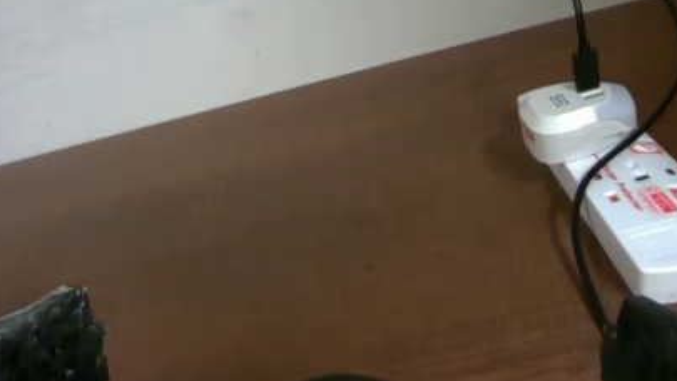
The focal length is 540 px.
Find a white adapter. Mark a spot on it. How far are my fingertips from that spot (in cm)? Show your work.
Where the fingertips would meet: at (356, 318), depth ~ 9.5 cm
White adapter: at (575, 122), depth ~ 34.4 cm
Forward = object depth - fingertip depth = 34.4 - 9.5 = 24.9 cm
Right of the fingertips ~ 13.9 cm
Down from the fingertips ~ -3.2 cm
Straight-line distance = sqrt(forward**2 + right**2 + down**2) = sqrt(24.9**2 + 13.9**2 + (-3.2)**2) = 28.7 cm
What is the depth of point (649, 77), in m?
0.471
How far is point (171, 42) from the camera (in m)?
0.601
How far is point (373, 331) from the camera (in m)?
0.307
